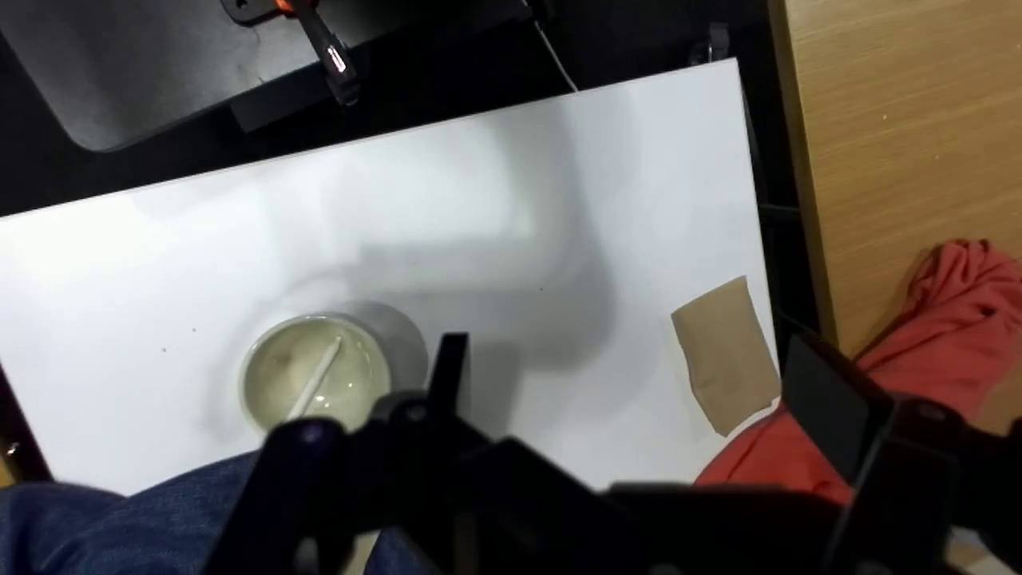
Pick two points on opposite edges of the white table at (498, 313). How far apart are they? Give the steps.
Real size ~ 75.8 cm
Edges: (25, 412), (764, 259)
Size in the image = sqrt((764 - 25)**2 + (412 - 259)**2) = 755 px
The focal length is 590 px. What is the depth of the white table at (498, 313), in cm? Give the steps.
Depth = focal length * real size / size in the image = 590 * 75.8 / 755 = 59.2 cm
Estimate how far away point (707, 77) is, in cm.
62.5
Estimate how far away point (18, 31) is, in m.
0.411
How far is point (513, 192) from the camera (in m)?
0.595
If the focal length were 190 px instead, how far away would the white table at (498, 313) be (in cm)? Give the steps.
Depth = focal length * real size / size in the image = 190 * 75.8 / 755 = 19.1 cm
